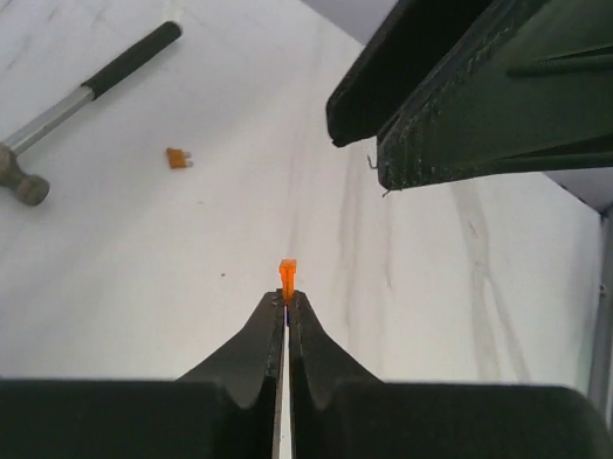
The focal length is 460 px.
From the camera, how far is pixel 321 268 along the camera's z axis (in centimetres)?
35.3

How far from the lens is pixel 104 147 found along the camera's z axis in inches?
13.37

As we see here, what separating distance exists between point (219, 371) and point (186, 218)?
0.871 ft

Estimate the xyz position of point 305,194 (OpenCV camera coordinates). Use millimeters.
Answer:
(-1, -30, 392)

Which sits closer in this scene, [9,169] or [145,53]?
[9,169]

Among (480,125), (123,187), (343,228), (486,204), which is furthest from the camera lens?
(486,204)

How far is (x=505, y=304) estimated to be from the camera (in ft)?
1.339

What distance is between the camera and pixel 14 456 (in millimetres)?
29

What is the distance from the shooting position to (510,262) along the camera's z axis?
445 mm

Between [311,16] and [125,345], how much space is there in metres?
0.468

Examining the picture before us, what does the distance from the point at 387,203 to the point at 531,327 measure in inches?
6.52

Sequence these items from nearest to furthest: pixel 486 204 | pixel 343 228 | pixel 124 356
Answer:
pixel 124 356, pixel 343 228, pixel 486 204

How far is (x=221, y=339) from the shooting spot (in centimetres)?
28.8

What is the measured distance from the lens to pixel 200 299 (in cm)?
29.9

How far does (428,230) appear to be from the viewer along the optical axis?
16.72 inches

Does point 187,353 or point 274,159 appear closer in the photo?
point 187,353

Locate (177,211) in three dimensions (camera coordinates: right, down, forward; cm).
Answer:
(-9.5, -1.3, 33.2)

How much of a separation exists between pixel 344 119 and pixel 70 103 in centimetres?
28.1

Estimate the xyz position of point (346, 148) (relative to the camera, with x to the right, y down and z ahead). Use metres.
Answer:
(0.039, -0.078, 0.450)

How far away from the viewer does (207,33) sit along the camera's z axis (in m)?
0.471

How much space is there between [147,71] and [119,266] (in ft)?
0.662

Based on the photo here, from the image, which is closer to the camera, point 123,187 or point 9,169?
point 9,169

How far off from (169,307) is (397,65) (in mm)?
214
